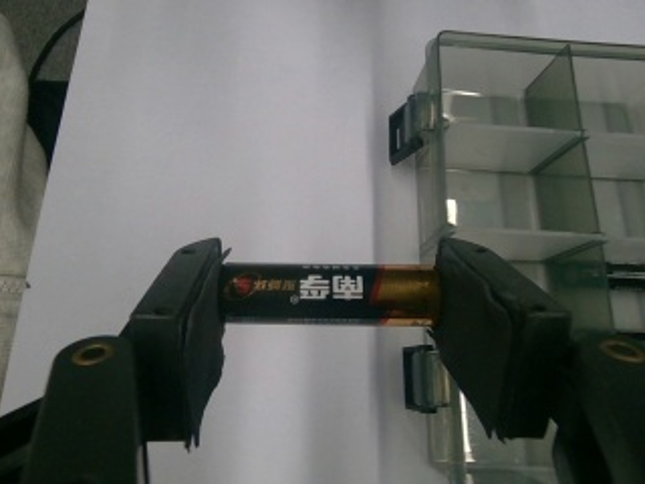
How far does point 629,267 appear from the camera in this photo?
21.7 cm

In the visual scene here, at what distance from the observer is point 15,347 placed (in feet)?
0.614

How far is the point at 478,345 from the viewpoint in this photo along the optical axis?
0.076m

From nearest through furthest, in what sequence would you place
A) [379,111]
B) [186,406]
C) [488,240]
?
[186,406]
[488,240]
[379,111]

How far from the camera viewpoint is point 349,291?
83 millimetres

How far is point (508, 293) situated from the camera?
0.071 metres

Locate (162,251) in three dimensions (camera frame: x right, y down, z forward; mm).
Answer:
(-77, 4, 207)

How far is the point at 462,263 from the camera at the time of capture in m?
0.082

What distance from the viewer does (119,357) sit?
60 mm

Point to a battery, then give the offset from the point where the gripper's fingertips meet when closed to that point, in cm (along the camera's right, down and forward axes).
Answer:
(323,293), offset (-0.1, 0.3, -3.0)

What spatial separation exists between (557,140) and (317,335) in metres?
0.141

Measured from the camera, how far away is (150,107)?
0.745 ft

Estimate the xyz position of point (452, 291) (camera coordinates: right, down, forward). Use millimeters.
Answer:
(24, 9, 84)

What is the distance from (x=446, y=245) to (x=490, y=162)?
0.157 meters

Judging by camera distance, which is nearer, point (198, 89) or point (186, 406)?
point (186, 406)

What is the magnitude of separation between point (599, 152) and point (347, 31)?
14.6 centimetres

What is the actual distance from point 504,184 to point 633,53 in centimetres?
8.2

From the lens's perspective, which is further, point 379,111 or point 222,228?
point 379,111
